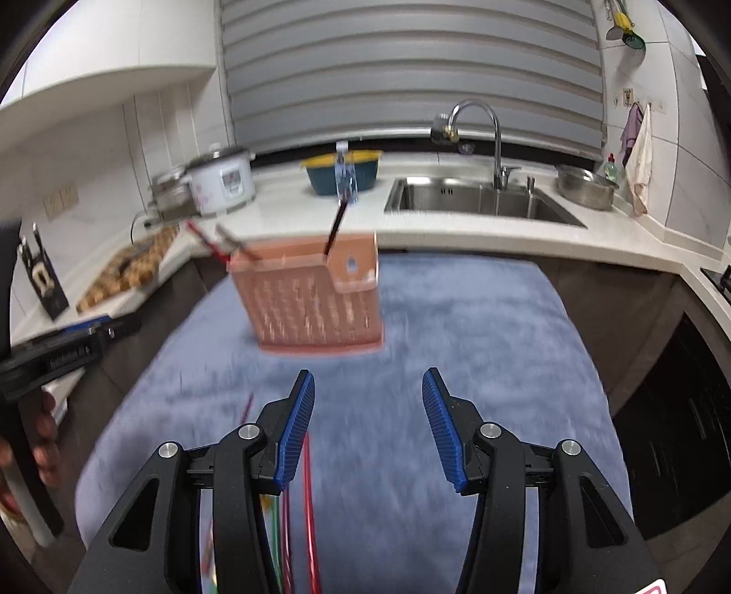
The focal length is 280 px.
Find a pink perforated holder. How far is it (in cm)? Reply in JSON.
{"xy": [305, 302], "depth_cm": 33.6}
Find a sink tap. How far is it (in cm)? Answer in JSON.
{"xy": [445, 133], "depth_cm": 70.3}
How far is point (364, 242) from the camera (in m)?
0.347
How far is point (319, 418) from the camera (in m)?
0.298
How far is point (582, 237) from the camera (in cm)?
53.6
